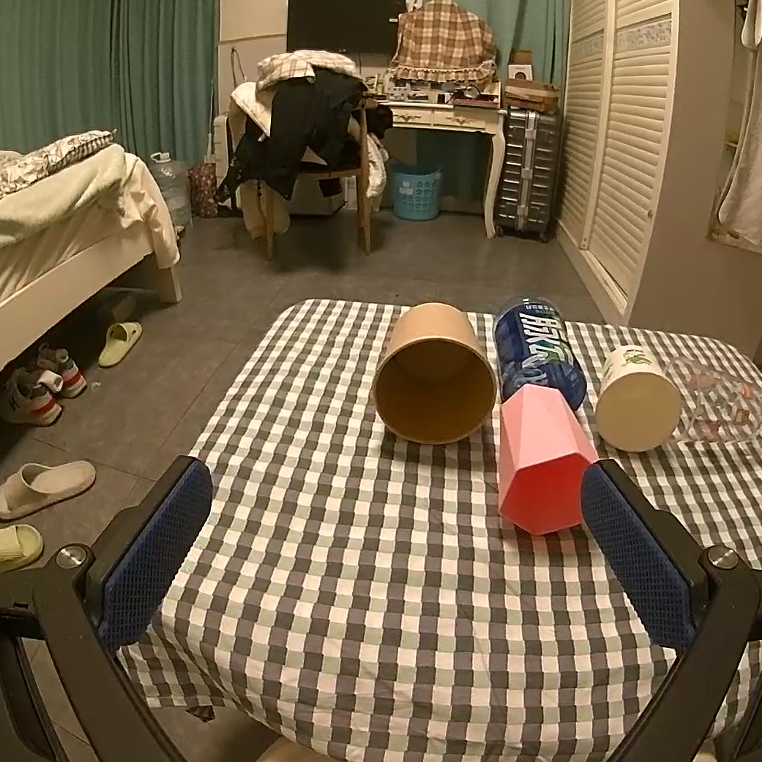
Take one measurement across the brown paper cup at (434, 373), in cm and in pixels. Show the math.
Actual span: about 9.4 cm
Edge pixels: (374, 403), (482, 351)
Span in the image = sqrt((482 - 374)^2 + (403 - 351)^2) = 120 px
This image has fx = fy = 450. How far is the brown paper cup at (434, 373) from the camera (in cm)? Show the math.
Distance from the camera = focal length * actual span / span in the image = 450 * 9.4 / 120 = 35.2 cm
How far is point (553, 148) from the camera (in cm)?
211.6
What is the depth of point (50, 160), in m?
0.915
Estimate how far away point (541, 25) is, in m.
2.120
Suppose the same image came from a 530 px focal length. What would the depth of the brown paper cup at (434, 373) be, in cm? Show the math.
Distance from the camera = focal length * actual span / span in the image = 530 * 9.4 / 120 = 41.5 cm
